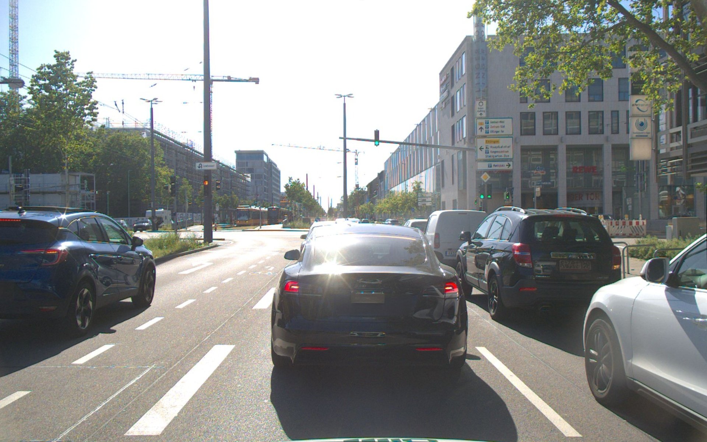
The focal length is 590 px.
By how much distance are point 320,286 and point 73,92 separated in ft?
47.9

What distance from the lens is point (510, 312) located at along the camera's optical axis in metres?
9.04

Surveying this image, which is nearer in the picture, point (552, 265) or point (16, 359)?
point (16, 359)

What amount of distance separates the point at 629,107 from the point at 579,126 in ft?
131

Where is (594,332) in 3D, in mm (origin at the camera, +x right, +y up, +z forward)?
(2165, -1009, 5463)

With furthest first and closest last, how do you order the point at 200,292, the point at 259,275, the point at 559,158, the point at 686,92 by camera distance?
the point at 559,158
the point at 686,92
the point at 259,275
the point at 200,292

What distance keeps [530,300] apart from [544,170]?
62282mm

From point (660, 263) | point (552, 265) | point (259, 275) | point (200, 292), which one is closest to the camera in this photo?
point (660, 263)

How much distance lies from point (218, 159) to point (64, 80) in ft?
51.1

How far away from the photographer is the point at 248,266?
18614 mm

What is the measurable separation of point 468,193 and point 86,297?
62.2 meters

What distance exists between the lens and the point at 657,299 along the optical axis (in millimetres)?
4382

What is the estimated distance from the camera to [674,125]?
31.3 meters

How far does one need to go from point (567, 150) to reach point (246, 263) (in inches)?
2328

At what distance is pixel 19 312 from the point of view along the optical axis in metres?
6.62

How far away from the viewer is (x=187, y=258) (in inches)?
851

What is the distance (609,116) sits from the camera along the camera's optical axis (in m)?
67.2

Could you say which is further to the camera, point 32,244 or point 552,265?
point 552,265

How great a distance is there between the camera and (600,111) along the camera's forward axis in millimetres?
67486

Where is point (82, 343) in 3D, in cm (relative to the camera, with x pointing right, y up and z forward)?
(-336, -146, 722)

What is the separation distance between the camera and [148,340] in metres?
7.36

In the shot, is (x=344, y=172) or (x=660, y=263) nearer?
(x=660, y=263)

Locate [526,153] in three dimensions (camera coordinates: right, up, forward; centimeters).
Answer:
(1990, 730, 7079)
